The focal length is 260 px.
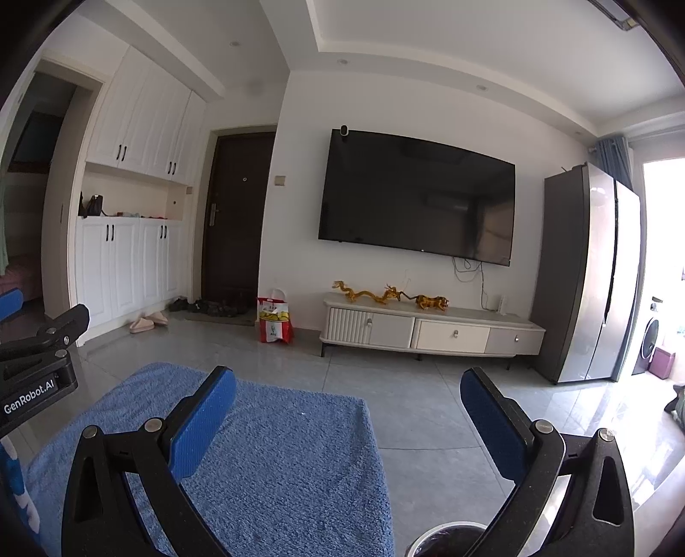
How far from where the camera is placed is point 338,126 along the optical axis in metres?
1.825

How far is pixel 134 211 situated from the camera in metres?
1.865

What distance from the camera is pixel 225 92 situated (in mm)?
2135

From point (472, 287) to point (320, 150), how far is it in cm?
165.5

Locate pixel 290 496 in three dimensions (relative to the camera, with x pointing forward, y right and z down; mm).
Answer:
(293, -83, 295)

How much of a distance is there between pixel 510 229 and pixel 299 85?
2200mm

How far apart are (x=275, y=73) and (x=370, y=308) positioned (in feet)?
8.167

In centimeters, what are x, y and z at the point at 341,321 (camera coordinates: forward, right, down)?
(180.1, -4.0, 19.5)

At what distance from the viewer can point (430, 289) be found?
2.000 m

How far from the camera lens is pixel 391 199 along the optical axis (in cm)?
185.2

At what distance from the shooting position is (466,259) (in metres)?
1.955

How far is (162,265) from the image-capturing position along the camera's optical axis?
7.210 ft

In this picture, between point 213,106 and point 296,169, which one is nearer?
point 296,169

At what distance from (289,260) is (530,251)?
2079mm

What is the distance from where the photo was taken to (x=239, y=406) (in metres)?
0.486

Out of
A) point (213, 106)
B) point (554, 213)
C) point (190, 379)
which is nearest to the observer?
point (190, 379)

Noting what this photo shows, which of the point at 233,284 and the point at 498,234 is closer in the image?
the point at 498,234
